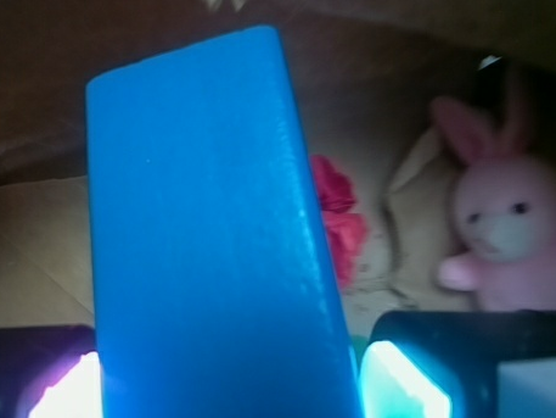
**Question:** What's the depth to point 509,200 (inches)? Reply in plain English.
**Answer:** The camera is separated from point 509,200 by 5.4 inches.

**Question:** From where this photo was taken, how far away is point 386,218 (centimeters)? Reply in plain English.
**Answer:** Looking through the camera, point 386,218 is about 16.7 centimeters away.

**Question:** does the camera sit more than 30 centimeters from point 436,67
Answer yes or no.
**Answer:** no

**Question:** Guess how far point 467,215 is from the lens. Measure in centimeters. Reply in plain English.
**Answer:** From the lens, point 467,215 is about 14.7 centimeters away.

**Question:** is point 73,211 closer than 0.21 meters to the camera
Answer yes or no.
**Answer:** yes

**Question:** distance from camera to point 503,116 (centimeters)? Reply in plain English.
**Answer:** The camera sees point 503,116 at a depth of 14.2 centimeters.

